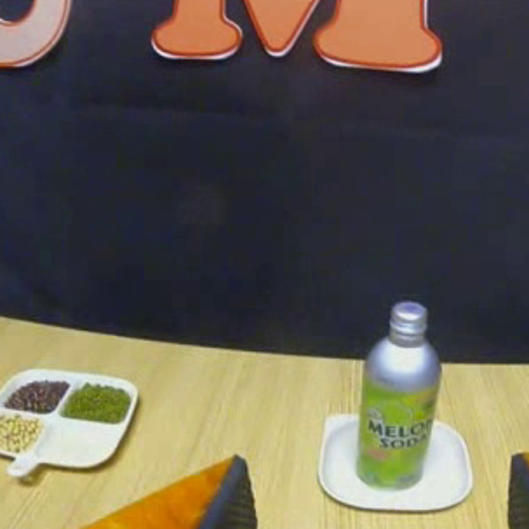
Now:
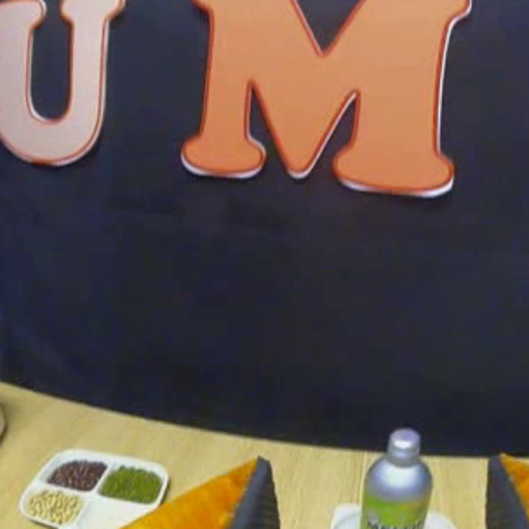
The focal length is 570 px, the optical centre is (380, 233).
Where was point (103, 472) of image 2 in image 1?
[66, 392]
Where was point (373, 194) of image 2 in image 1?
[356, 70]
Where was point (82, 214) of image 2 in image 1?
[44, 117]
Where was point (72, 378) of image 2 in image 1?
[33, 299]
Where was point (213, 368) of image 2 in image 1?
[182, 277]
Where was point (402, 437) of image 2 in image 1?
[406, 310]
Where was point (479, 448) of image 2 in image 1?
[476, 353]
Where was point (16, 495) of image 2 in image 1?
out of view
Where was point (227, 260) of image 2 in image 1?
[198, 154]
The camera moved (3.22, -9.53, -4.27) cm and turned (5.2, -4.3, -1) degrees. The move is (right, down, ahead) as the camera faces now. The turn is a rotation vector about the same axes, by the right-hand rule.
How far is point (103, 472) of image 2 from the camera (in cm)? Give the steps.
Same point in image 1: (66, 392)
Lens distortion: too large to triangulate
Depth by eye ≈ 56.9 cm
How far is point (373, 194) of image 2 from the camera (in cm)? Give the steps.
Same point in image 1: (356, 70)
Lens distortion: too large to triangulate
Depth by eye ≈ 70.2 cm
